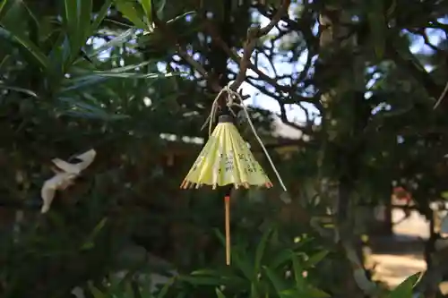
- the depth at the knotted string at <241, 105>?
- 79.0 centimeters
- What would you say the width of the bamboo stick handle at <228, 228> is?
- 0.3 centimeters
